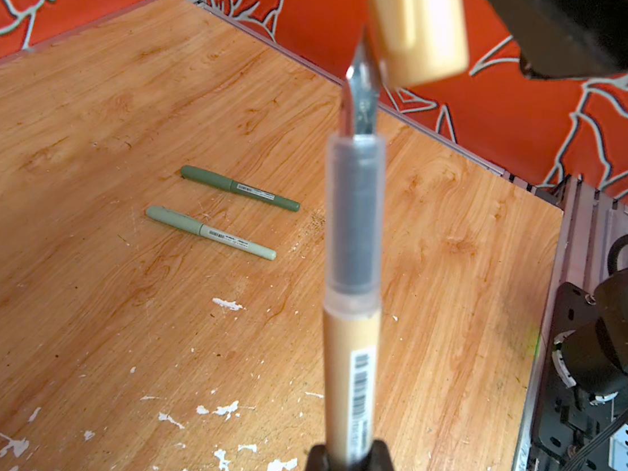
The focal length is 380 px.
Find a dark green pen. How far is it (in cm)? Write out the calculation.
Location: (240, 189)
Opposite edges: (181, 169), (299, 208)
Size in the image = √((299 - 181)² + (208 - 169)²) = 124 px
Physical size ≈ 14.0 cm
Depth = focal length × physical size / size in the image = 380 × 14.0 / 124 = 42.9 cm
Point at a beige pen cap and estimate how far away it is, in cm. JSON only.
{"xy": [413, 8], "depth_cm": 5.2}
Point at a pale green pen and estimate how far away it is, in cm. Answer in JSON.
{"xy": [210, 232], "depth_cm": 39.7}
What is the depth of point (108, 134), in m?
0.448
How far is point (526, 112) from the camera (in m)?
0.578
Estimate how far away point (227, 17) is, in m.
0.684
